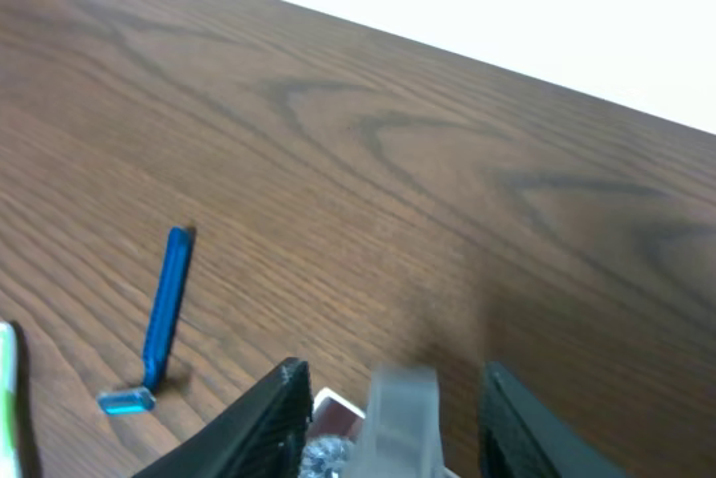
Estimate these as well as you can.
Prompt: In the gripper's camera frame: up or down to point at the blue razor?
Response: It's down.

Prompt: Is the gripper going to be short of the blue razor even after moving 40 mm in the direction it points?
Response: yes

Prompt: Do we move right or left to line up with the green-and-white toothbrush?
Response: Left, as far as I can tell.

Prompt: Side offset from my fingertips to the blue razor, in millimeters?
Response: I'd say 132 mm to the left.

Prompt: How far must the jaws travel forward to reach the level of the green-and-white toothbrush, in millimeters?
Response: Around 126 mm to go.

